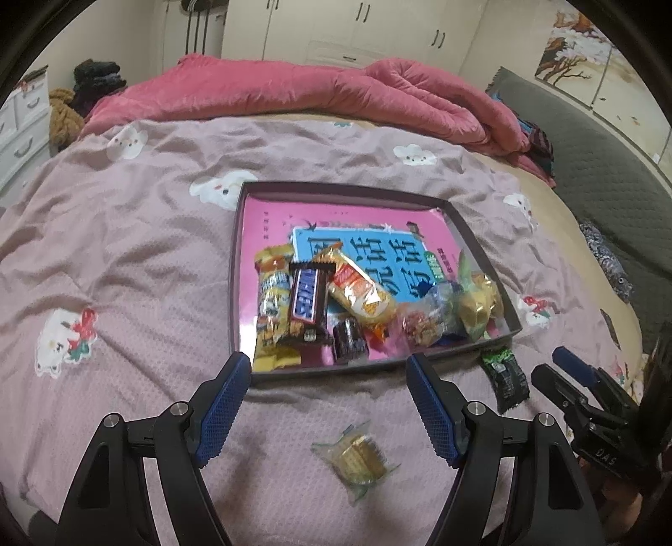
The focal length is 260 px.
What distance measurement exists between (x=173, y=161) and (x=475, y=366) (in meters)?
0.489

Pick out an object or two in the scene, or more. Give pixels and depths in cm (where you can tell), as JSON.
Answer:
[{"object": "grey headboard", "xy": [609, 168]}, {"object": "dark shallow tray", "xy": [235, 269], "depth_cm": 22.0}, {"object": "clear-wrapped biscuit", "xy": [357, 458]}, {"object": "orange packet", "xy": [359, 290], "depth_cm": 22.5}, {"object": "rolled pink duvet", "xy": [336, 93], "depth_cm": 54.8}]

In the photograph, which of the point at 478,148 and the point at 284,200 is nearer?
the point at 284,200

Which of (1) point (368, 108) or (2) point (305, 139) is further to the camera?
(1) point (368, 108)

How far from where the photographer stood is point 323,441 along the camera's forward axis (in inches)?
6.62

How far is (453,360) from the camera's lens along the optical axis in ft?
0.754

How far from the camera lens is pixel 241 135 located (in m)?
0.367

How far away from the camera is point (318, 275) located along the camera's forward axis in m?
0.214

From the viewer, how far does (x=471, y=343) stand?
0.690 ft

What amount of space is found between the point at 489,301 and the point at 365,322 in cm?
13.9

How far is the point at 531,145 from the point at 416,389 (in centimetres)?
156.1

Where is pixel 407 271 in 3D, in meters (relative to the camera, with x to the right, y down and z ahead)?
(0.087, -0.019, 0.286)

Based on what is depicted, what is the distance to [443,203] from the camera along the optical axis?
0.356 m

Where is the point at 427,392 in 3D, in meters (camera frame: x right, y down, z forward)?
(0.036, 0.039, 0.087)

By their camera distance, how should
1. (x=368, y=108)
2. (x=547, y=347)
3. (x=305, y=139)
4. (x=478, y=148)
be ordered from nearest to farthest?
(x=547, y=347) < (x=305, y=139) < (x=368, y=108) < (x=478, y=148)

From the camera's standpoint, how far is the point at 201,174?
0.981ft

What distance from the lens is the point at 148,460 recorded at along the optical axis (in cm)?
12.0

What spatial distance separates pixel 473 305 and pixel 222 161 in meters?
0.359
